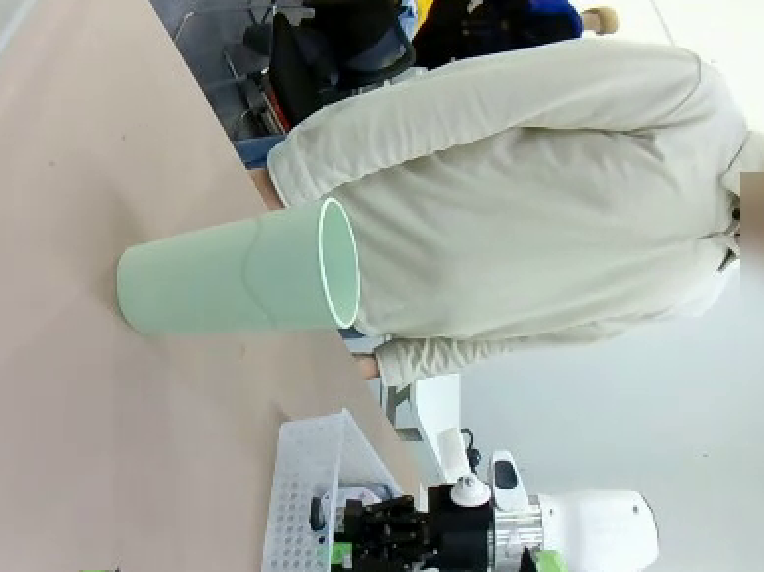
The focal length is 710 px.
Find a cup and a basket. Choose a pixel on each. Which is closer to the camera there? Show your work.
Cup: pixel (226, 280), depth ≈ 46.1 cm
Basket: pixel (297, 509), depth ≈ 70.9 cm
Depths: 46.1 < 70.9
Answer: cup
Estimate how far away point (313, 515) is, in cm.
69.9
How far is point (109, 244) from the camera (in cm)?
49.7
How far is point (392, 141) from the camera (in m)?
0.81
